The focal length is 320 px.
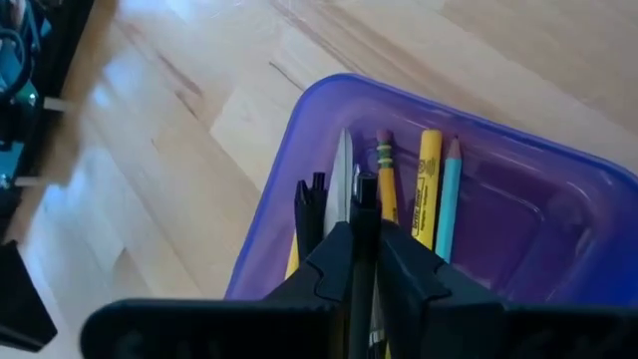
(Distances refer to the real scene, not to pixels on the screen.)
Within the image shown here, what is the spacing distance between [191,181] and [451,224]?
187mm

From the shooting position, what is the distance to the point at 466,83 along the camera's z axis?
0.500 ft

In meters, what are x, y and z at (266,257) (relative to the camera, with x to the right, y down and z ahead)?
(-0.035, 0.048, 0.206)

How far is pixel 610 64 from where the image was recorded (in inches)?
5.00

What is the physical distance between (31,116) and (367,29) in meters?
0.365

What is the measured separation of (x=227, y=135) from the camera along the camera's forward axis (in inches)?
8.92

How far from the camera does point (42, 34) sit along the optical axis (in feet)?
1.046

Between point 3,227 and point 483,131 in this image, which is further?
point 3,227

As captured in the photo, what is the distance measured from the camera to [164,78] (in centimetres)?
26.1

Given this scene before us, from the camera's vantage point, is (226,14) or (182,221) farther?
(182,221)

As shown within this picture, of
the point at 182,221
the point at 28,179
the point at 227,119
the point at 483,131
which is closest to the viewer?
the point at 483,131

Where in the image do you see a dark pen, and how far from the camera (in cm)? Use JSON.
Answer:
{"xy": [364, 189], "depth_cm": 9.7}

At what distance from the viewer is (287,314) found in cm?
3.5

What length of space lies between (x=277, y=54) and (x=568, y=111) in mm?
159

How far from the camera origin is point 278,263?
201mm

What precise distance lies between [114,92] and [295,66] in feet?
0.666

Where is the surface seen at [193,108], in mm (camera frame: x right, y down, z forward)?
(-97, -57, 243)

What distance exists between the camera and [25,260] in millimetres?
391
